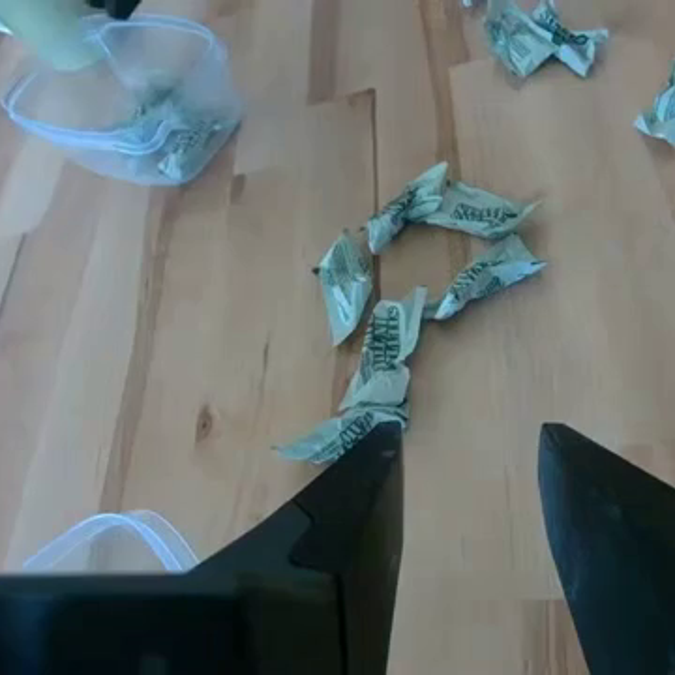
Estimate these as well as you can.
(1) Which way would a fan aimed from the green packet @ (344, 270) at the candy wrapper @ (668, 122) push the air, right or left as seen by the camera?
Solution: Right
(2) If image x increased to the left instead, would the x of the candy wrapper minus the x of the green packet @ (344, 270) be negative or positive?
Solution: Negative
